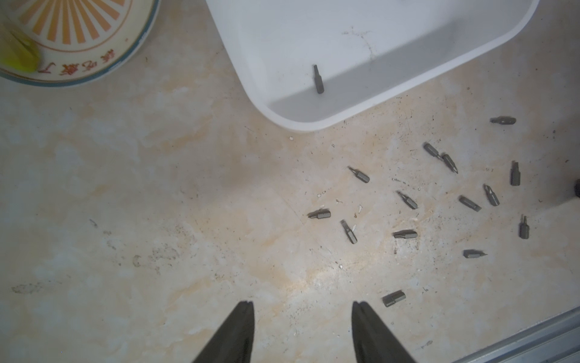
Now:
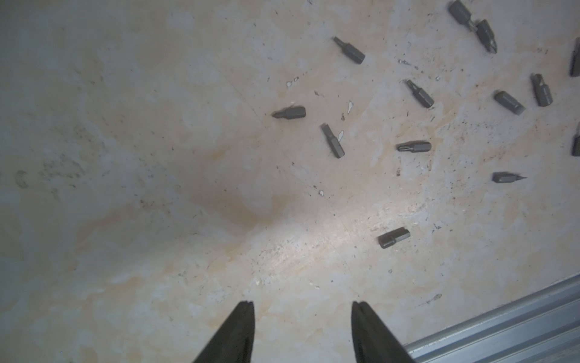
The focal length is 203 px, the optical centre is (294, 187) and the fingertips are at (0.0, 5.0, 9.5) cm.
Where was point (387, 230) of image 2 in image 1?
[389, 292]
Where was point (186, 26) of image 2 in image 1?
[254, 162]
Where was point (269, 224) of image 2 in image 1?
[304, 289]
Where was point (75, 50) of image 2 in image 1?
[182, 179]
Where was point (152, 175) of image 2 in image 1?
[224, 257]
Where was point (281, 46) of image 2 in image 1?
[314, 172]
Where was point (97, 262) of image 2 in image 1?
[180, 318]
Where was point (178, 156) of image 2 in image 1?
[243, 244]
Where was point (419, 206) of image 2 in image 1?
[411, 274]
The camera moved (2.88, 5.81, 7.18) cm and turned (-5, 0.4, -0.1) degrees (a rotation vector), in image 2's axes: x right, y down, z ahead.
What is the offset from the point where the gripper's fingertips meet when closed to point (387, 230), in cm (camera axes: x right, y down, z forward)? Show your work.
Match in image 1: (389, 292)
Lens distortion: small, but non-square pixels can throw off triangulation
Depth by eye ≈ 16.8 cm
Right of the camera ≈ 7.7 cm
Down from the camera ≈ 3.3 cm
Offset = (right, down, depth) - fingertips = (7.7, 3.3, 16.8) - (0.0, 5.0, 9.5) = (7.7, -1.7, 7.3) cm
Between the fingers? no
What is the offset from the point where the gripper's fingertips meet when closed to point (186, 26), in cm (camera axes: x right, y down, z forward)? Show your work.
Match in image 1: (254, 162)
Lens distortion: small
Without the rotation = (254, 162) rotated by (5, -0.4, 0.1) degrees = (252, 144)
Parallax in y = 144 - 26 = 118 px
Pixels from centre = 144 - 187 = -43 px
Depth = (focal length · move down - pixels from centre · move ahead) / parallax = (203 · 5.81 - (-43) · 7.18) / 118 = (1179.43 - (-308.74)) / 118 = 1488.17 / 118 = 12.6 cm
Right of the camera ≈ -6.7 cm
Down from the camera ≈ -9.4 cm
Offset = (right, down, depth) - fingertips = (-6.7, -9.4, 12.6) - (0.0, 5.0, 9.5) = (-6.7, -14.4, 3.1) cm
Between the fingers? no
